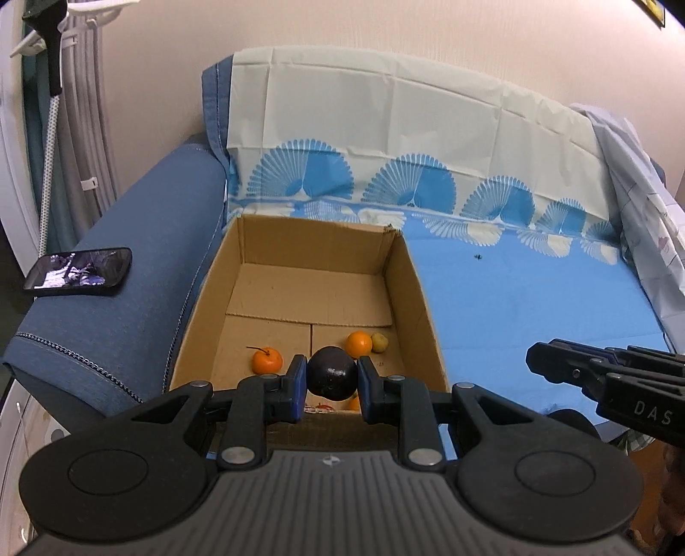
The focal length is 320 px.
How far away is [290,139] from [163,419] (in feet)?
2.46

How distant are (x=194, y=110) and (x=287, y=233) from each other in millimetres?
625

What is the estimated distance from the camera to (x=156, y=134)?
828mm

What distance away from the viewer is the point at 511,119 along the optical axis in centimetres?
71.8

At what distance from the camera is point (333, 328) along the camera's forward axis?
0.49 metres

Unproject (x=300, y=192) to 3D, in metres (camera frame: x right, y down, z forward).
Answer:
(-0.085, -0.238, 0.788)

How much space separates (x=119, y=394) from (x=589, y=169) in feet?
4.38

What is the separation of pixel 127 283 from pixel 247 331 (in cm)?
19.1

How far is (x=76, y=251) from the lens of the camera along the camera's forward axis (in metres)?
0.32

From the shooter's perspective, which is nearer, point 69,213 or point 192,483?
point 192,483

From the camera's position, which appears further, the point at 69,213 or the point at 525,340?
the point at 69,213

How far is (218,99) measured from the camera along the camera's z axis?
645 millimetres

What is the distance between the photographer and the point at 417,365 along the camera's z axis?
39.3cm

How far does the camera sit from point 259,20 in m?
0.64

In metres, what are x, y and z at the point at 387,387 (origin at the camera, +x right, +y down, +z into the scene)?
(0.019, 0.036, 0.108)

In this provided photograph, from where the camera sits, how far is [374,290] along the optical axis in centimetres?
55.9

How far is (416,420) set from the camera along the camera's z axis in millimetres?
76

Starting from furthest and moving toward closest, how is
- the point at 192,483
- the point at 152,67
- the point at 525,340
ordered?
the point at 152,67, the point at 525,340, the point at 192,483

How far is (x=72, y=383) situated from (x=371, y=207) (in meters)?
0.76

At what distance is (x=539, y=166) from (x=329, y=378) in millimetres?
999

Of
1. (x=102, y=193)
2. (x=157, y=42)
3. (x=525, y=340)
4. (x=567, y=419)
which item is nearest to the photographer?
(x=567, y=419)

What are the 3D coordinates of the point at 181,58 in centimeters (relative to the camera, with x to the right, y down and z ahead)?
(-45.0, -67.3, 68.1)

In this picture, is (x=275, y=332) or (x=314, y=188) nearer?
(x=275, y=332)
